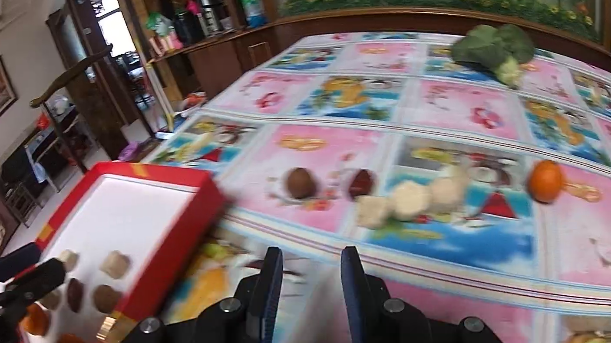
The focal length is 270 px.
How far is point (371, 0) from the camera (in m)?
1.003
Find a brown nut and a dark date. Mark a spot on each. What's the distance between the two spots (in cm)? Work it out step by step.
Brown nut: at (301, 183), depth ≈ 20.4 cm
Dark date: at (361, 183), depth ≈ 19.5 cm
Difference across the image ≈ 4.5 cm
Depth difference = 20.4 - 19.5 = 0.9 cm
Straight-line distance = sqrt(difference across the image^2 + depth difference^2) = sqrt(4.5^2 + 0.9^2) = 4.6 cm
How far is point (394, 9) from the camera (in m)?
0.939
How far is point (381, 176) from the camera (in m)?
0.214
